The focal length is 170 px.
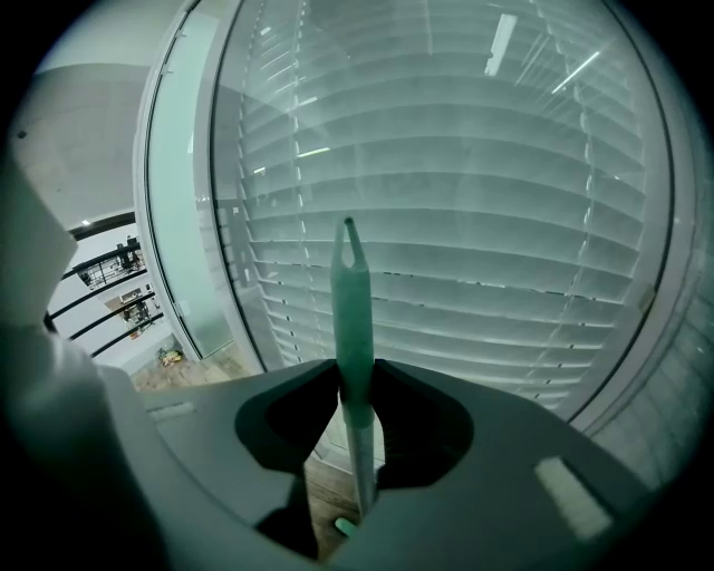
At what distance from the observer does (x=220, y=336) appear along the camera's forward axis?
89.4cm

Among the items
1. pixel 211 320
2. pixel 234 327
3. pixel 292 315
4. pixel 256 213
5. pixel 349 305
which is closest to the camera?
pixel 349 305

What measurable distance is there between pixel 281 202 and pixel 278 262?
57 millimetres

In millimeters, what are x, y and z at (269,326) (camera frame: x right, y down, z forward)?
(-114, 63, 201)

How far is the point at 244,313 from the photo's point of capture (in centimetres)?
18.2

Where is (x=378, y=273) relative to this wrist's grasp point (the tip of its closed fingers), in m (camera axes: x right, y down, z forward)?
(0.023, -0.056, 0.016)

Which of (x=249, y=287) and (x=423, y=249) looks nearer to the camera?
(x=423, y=249)

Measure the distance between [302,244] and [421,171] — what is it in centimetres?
10.5

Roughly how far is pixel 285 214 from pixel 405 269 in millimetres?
111

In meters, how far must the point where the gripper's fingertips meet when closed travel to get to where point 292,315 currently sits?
0.093

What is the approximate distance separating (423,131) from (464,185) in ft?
0.138

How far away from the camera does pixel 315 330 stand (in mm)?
169

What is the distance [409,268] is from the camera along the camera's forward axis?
0.112 metres

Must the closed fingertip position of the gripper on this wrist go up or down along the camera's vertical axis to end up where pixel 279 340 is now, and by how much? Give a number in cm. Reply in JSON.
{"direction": "down", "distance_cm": 3.0}

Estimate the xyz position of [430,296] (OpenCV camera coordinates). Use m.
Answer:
(0.051, 0.013, 0.113)

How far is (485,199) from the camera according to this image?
8.0 centimetres

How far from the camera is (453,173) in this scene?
0.082 meters

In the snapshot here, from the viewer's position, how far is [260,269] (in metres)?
0.171

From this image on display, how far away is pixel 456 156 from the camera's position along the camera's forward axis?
0.256ft

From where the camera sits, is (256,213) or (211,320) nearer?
(256,213)

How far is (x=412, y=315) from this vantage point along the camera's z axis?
12.2 centimetres

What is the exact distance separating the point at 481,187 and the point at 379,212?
6.5 centimetres

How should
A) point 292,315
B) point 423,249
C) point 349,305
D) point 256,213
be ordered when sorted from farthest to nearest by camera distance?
1. point 292,315
2. point 256,213
3. point 423,249
4. point 349,305

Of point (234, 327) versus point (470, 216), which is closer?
point (470, 216)

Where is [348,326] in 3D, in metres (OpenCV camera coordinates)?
(-0.004, 0.025, 0.085)

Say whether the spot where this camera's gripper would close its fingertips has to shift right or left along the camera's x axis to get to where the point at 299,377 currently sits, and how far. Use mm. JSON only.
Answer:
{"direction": "left", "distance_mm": 21}

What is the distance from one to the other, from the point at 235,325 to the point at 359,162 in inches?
9.19
